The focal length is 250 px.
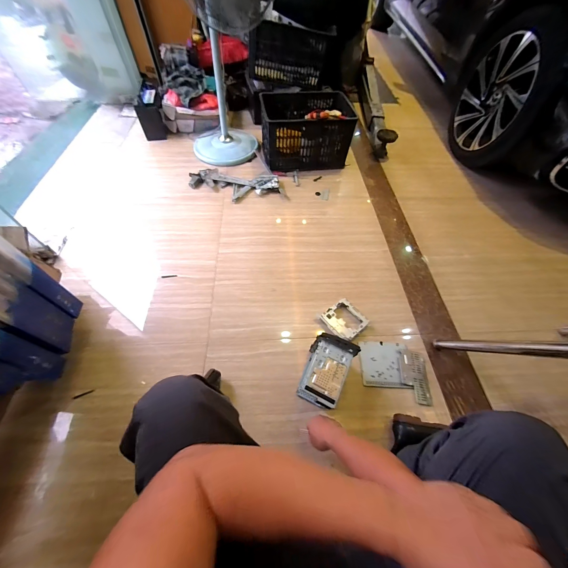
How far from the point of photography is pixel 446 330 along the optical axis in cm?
100.1

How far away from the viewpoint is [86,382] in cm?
81.3

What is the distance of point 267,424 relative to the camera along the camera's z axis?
778 mm

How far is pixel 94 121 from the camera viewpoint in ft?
6.009

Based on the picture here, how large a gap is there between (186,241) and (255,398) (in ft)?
2.607

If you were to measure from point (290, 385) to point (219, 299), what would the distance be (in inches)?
17.19

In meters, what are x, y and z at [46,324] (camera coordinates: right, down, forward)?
(-0.672, 0.116, 0.706)

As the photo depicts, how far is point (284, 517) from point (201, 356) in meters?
0.704

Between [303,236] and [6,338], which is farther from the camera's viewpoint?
[303,236]

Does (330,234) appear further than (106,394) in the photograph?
Yes

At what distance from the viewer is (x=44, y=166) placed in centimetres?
168.4

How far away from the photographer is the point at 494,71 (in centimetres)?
131.4

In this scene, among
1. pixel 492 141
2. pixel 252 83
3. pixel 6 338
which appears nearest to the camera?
pixel 6 338

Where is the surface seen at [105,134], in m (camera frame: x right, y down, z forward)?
(-1.200, -1.005, 1.680)

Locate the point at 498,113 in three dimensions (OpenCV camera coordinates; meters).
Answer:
(1.117, -0.892, 1.300)

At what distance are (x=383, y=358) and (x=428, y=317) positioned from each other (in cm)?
28.6

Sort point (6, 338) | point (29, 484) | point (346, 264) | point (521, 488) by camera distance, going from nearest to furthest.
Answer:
point (521, 488)
point (6, 338)
point (29, 484)
point (346, 264)

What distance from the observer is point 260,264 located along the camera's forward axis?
1.097m

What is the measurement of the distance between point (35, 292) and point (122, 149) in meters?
1.365

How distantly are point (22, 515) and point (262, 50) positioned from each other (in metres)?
2.285

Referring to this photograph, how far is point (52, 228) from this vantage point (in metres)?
1.174

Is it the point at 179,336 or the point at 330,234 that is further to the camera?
the point at 330,234

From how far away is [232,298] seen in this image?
1.023 metres
